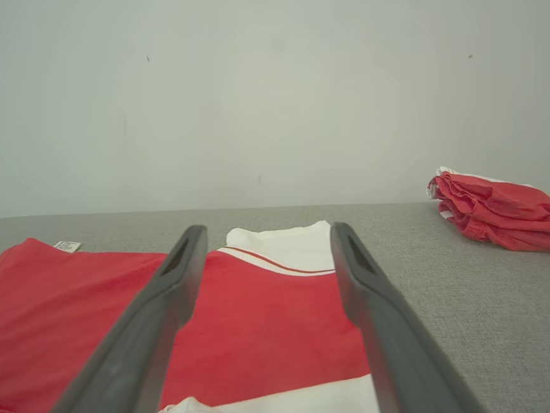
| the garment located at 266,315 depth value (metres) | 0.256 |
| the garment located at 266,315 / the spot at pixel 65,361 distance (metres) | 0.162 |
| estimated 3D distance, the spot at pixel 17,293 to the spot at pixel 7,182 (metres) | 0.587 |
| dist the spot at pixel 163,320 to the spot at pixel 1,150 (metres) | 0.894 |
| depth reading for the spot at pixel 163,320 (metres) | 0.072 |
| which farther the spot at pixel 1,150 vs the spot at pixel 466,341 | spot at pixel 1,150 |
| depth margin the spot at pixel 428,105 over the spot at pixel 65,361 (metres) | 0.338 |
